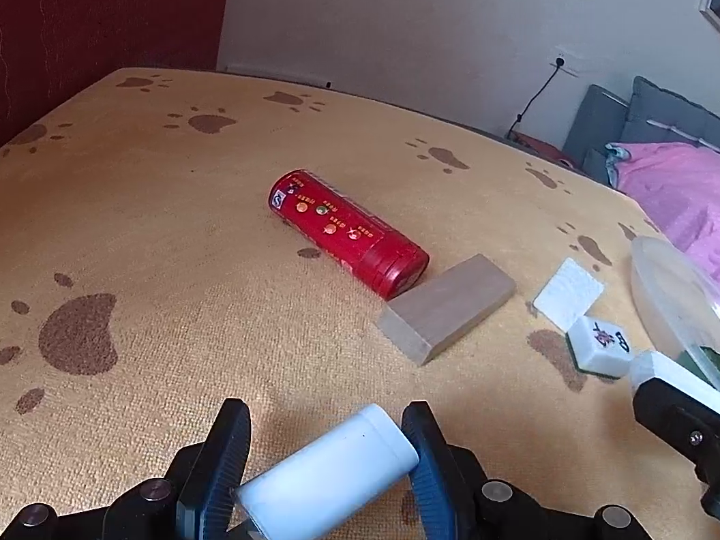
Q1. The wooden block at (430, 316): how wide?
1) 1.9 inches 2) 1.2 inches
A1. 2)

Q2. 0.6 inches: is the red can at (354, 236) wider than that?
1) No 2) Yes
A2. 2)

